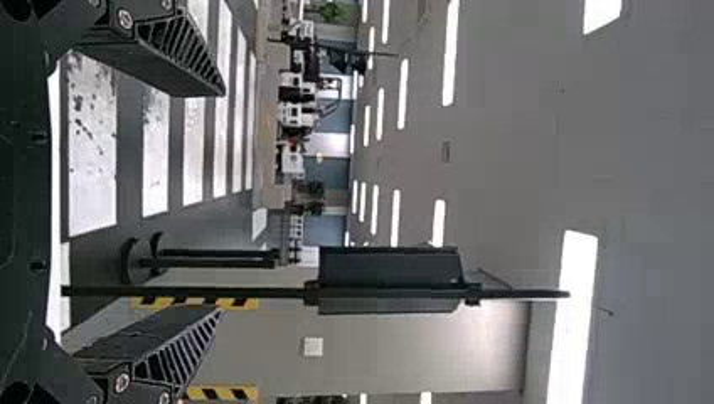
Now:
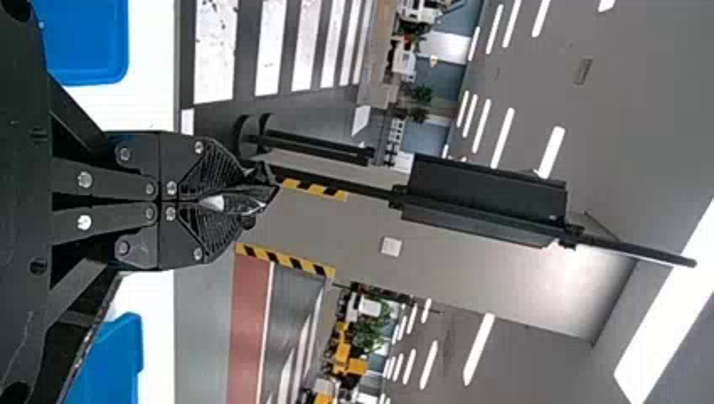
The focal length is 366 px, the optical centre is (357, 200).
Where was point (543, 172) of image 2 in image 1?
[436, 241]
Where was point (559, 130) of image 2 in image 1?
[441, 202]
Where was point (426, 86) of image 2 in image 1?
[317, 181]
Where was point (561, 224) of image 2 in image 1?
[462, 285]
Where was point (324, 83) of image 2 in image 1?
[216, 193]
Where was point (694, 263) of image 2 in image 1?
[569, 294]
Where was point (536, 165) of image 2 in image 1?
[429, 237]
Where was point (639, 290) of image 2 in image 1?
[540, 329]
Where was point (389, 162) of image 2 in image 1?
[295, 259]
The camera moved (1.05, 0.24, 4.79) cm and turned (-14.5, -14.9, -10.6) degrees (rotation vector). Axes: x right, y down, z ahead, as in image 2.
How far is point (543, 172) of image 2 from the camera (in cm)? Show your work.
Same point in image 1: (436, 241)
Lens distortion: small
Without the rotation = (436, 241) rotated by (14.5, 14.9, 10.6) degrees = (543, 172)
Disparity in x = 543 - 543 = 0 px, too small to triangulate
Estimated depth ≈ 403.7 cm
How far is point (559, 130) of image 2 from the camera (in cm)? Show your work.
Same point in image 1: (441, 202)
Lens distortion: small
Without the rotation = (441, 202) rotated by (14.5, 14.9, 10.6) degrees = (561, 130)
Disparity in x = 561 - 559 = 2 px, too small to triangulate
Estimated depth ≈ 380.1 cm
